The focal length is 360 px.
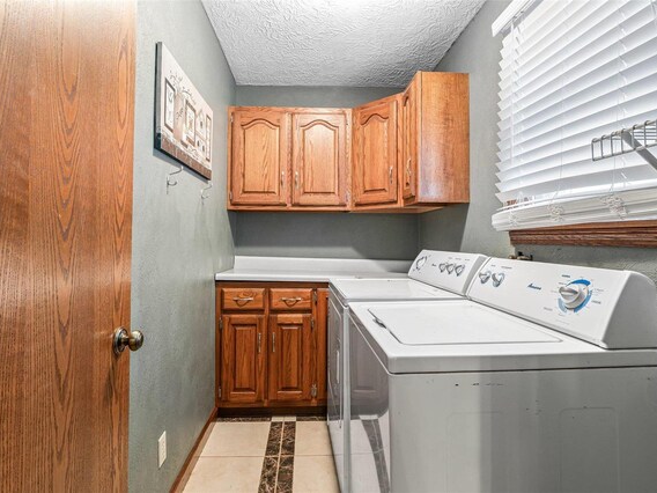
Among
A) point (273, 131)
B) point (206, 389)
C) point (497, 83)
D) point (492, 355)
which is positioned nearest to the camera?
point (492, 355)

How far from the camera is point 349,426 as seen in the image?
1.37 meters

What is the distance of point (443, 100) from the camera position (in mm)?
2196

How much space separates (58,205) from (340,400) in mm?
1381

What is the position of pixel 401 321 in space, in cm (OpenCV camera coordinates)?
(22, 23, 110)

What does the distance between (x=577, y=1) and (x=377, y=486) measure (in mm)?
1636

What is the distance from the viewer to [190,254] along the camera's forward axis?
1.83 meters

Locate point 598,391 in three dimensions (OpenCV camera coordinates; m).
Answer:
(0.61, 0.33, 0.84)

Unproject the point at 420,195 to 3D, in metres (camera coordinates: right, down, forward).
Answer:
(0.55, -0.31, 2.19)

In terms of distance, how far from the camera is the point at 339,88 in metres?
3.07

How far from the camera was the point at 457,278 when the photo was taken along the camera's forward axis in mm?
1765

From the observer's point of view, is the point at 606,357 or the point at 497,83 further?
the point at 497,83

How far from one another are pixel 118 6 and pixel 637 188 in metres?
1.36

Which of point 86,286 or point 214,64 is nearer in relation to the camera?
point 86,286

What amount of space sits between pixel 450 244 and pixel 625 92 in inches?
57.6

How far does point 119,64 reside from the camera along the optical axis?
31.0 inches

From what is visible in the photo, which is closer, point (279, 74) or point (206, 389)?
point (206, 389)

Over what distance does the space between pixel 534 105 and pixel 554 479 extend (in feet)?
4.30

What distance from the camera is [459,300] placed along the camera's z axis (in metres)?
1.52

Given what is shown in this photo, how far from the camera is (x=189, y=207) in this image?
71.0 inches

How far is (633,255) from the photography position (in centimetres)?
110

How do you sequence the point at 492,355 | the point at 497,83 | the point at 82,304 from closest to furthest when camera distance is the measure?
1. the point at 82,304
2. the point at 492,355
3. the point at 497,83

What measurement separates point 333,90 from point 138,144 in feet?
7.24
